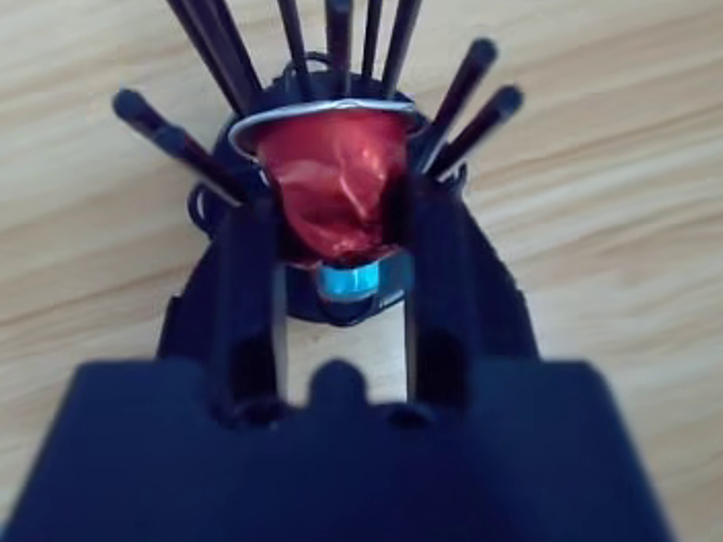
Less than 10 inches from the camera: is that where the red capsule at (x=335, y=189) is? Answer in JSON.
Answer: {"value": true}
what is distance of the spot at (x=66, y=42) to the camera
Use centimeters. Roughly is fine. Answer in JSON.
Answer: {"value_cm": 27}
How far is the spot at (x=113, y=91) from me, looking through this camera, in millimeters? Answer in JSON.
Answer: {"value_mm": 266}
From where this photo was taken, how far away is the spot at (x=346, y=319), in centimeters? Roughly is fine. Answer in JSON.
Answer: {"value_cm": 25}
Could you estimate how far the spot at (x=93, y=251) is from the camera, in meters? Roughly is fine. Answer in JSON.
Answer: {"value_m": 0.27}
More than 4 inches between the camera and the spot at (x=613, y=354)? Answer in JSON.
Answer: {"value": true}
